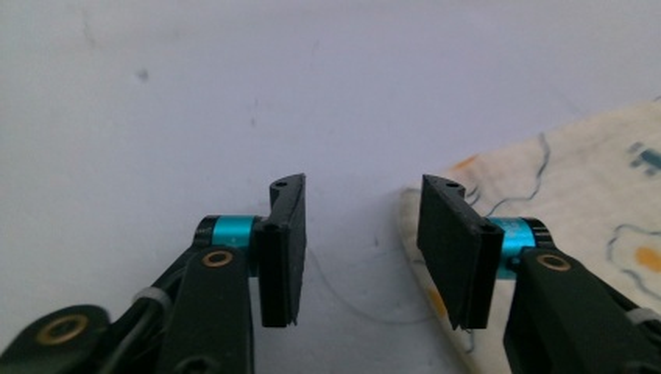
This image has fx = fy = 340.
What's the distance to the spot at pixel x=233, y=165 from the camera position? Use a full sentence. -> The scene depth at the spot at pixel x=233, y=165 is 130 mm.
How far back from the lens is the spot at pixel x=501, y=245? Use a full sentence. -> The spot at pixel x=501, y=245 has a depth from the camera of 69 mm.
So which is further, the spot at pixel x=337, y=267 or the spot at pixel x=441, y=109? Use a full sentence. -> Depth comparison of the spot at pixel x=337, y=267 and the spot at pixel x=441, y=109: the farther is the spot at pixel x=441, y=109.
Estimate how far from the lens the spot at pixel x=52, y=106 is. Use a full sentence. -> The spot at pixel x=52, y=106 lies at roughly 139 mm from the camera.
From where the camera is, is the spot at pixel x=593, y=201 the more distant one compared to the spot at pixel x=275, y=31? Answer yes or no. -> no
